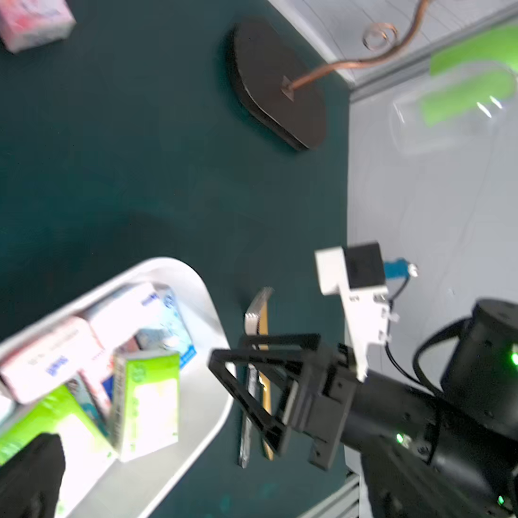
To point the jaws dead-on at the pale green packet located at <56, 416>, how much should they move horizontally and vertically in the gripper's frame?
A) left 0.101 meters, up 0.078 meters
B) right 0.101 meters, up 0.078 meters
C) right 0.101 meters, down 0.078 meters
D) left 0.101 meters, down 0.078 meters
D
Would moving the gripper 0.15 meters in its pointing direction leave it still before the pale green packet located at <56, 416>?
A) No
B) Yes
A
